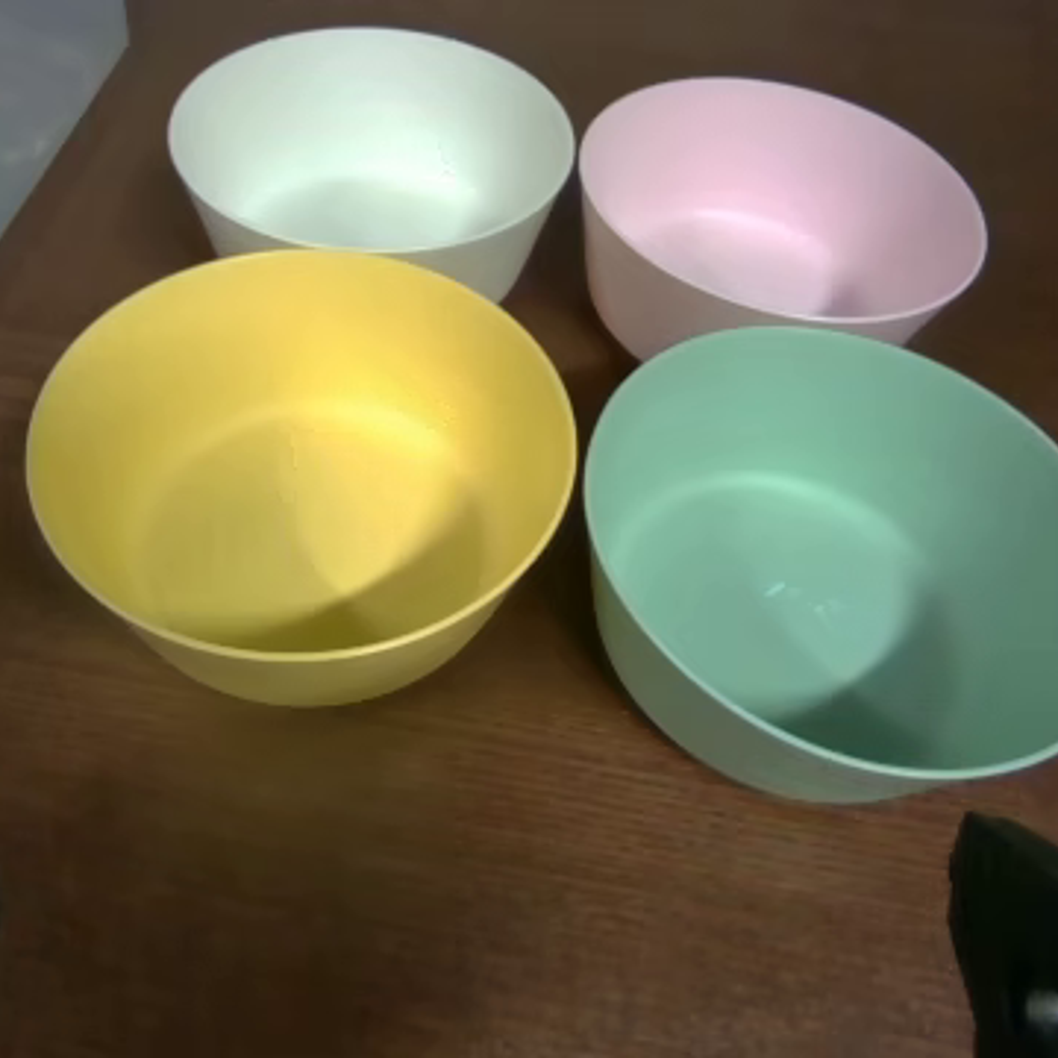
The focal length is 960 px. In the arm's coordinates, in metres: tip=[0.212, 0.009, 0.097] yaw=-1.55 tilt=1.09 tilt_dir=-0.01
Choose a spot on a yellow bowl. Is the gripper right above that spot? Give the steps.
Yellow bowl: at (301, 451)
Where the gripper would land: (403, 1056)
Error right in the image ~ -0.035 m
Error up in the image ~ 0.146 m
Image right, in the arm's axes = (cos(yaw), sin(yaw)) = (cos(-1.55), sin(-1.55)) = (0.021, -1.000)
Image up, in the arm's axes = (-sin(yaw), cos(yaw)) = (1.000, 0.021)
Move = error right * image right + error up * image up = -0.035 * (0.021, -1.000) + 0.146 * (1.000, 0.021) = (0.145, 0.038) m
Goal = tip + move = (0.212, 0.009) + (0.145, 0.038) = (0.357, 0.047) m
Distance to move = sqrt(0.145**2 + 0.038**2) = 0.150 m
Lined up (within 0.02 m)? 0.150 >= 0.02, so no
